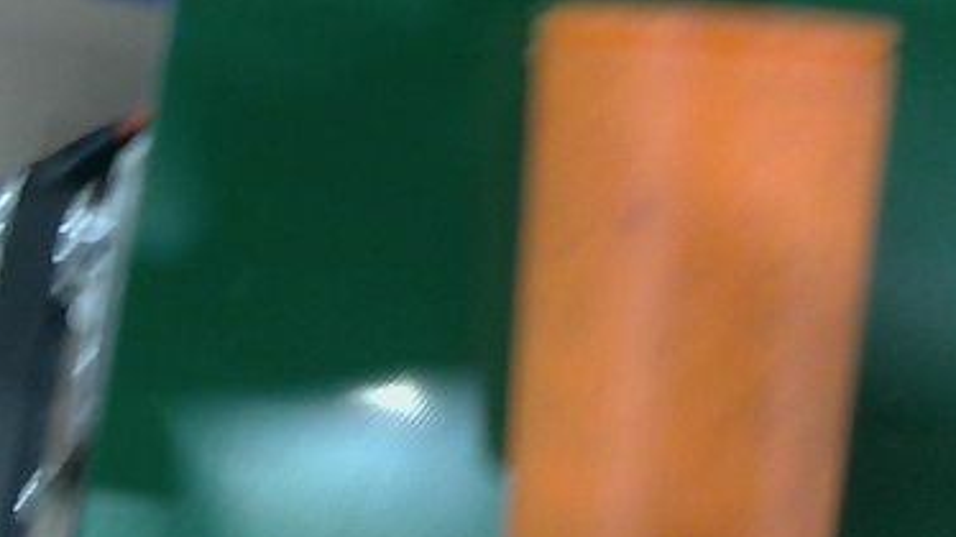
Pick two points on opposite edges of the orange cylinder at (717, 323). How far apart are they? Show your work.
Real size ≈ 5.0 cm
Edge pixels: (513, 308), (863, 334)
Size in pixels = √((863 − 513)² + (334 − 308)²) = 351 px
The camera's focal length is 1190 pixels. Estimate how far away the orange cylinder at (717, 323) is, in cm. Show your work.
Depth = focal length × real size ÷ size in pixels = 1190 × 5.0 ÷ 351 = 17.0 cm
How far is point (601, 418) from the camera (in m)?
0.163
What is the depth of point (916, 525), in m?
0.196
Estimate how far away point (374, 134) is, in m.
0.176
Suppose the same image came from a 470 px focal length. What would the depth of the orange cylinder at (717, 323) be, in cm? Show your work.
Depth = focal length × real size ÷ size in pixels = 470 × 5.0 ÷ 351 = 6.7 cm
